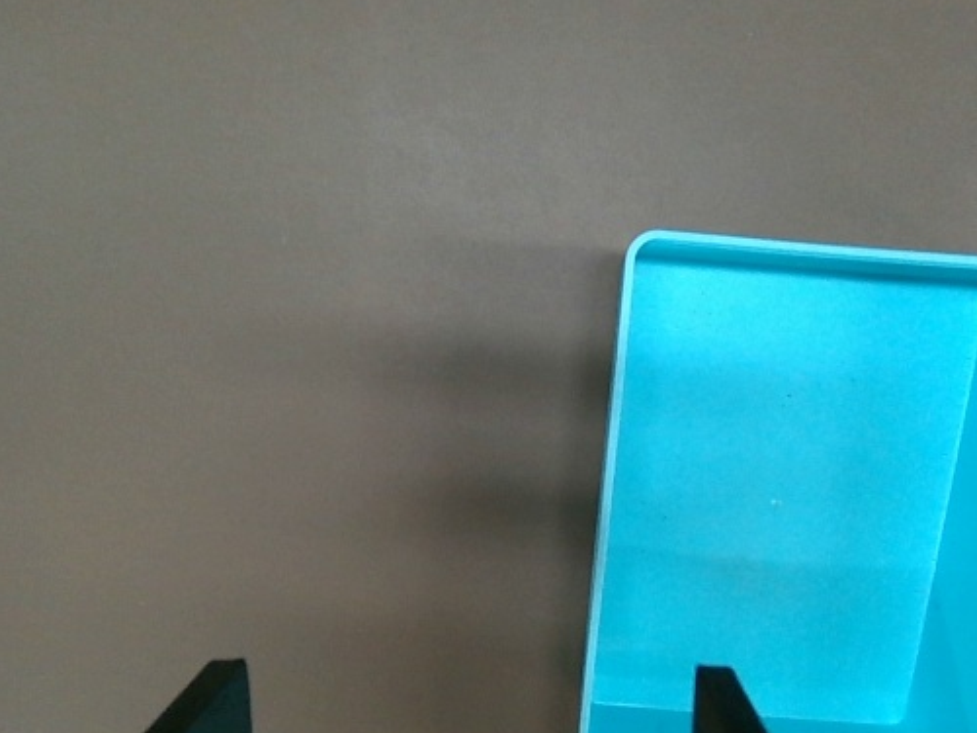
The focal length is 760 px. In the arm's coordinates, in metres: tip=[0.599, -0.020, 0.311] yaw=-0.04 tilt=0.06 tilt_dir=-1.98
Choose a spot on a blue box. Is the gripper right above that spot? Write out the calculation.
Blue box: at (856, 434)
Going straight down, the gripper lands at: (517, 420)
Gap right in the image ≈ 0.212 m
Gap up in the image ≈ -0.012 m
Image right, in the arm's axes = (cos(yaw), sin(yaw)) = (cos(-0.04), sin(-0.04)) = (0.999, -0.040)
Image up, in the arm's axes = (-sin(yaw), cos(yaw)) = (0.040, 0.999)
Move = gap right × image right + gap up × image up = 0.212 × (0.999, -0.040) + (-0.012) × (0.040, 0.999) = (0.211, -0.020) m
Target = tip + move = (0.599, -0.020) + (0.211, -0.020) = (0.810, -0.040) m
Length of the move = √(0.211² + (-0.020)²) = 0.212 m
Lined up (within 0.02 m)? 0.212 ≥ 0.02, so no
